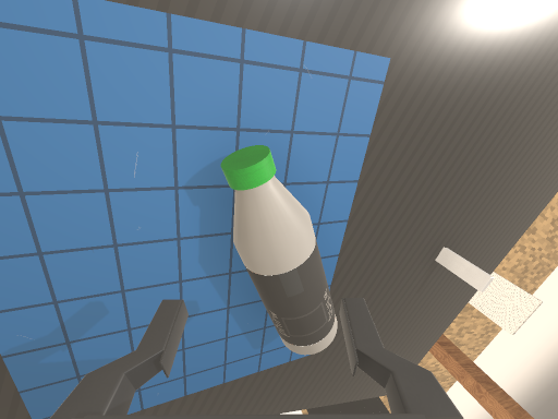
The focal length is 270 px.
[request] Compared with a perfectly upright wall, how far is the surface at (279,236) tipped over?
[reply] 67 deg
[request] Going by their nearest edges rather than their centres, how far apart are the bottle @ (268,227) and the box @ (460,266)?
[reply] 174 millimetres
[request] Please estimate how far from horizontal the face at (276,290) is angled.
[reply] 36 deg
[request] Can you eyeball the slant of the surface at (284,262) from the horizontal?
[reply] 9 deg
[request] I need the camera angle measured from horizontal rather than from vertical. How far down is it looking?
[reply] 54 deg
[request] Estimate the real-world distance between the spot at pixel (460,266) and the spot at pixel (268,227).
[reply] 281 millimetres
